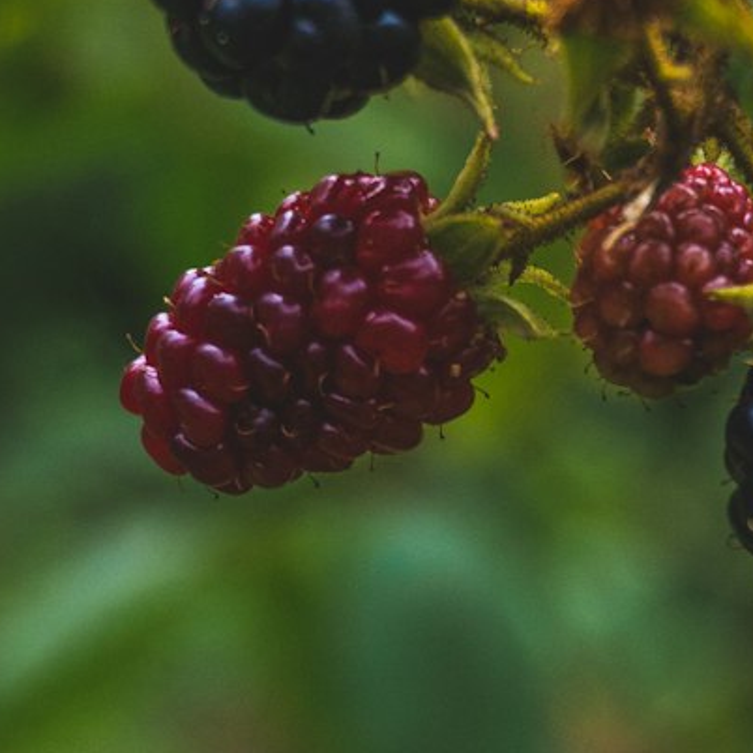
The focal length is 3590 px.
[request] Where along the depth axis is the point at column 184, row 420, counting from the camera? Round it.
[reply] 0.22 m
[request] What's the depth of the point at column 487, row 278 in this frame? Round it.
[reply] 0.22 m
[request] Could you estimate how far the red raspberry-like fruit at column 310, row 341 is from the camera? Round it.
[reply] 0.21 m
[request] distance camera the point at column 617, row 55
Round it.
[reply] 0.20 m
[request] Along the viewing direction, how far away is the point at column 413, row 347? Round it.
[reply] 0.21 m
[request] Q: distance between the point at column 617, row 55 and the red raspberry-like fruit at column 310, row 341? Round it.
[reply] 0.03 m
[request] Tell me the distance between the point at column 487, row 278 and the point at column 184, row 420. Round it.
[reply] 0.02 m
